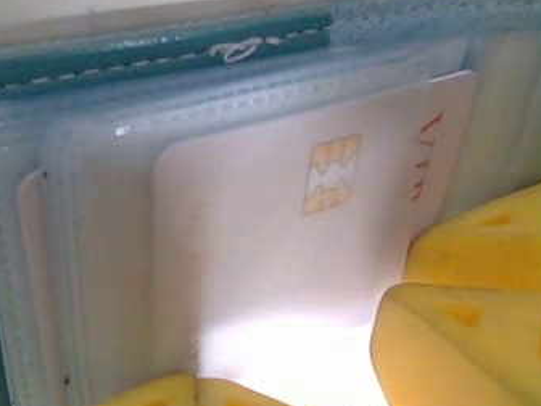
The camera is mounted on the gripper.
(1) Camera distance of the spot at x=411, y=26?
A: 9.0 centimetres
B: 4.2 centimetres
Solution: A
(2) What is the distance between the camera and the white credit card near x=282, y=253?
A: 8.9 centimetres
B: 5.7 centimetres
Solution: A
(3) Give the depth of the spot at x=348, y=327 relative to the camera.
A: 25.2 centimetres
B: 10.7 centimetres
C: 16.4 centimetres
D: 38.6 centimetres
Solution: B
